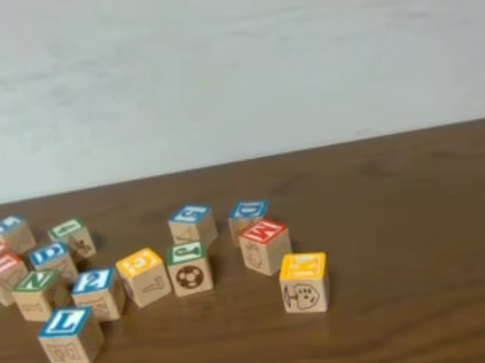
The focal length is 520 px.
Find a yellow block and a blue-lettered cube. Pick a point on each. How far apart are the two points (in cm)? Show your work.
Yellow block: pixel (304, 267), depth ≈ 36.2 cm
Blue-lettered cube: pixel (71, 339), depth ≈ 34.9 cm
Gap across the image ≈ 16.5 cm
Depth gap = 36.2 - 34.9 = 1.3 cm
Total distance = √(gap across the image² + depth gap²) = √(16.5² + 1.3²) = 16.6 cm
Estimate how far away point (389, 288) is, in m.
0.375
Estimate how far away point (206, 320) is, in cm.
38.3
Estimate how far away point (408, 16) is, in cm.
53.9
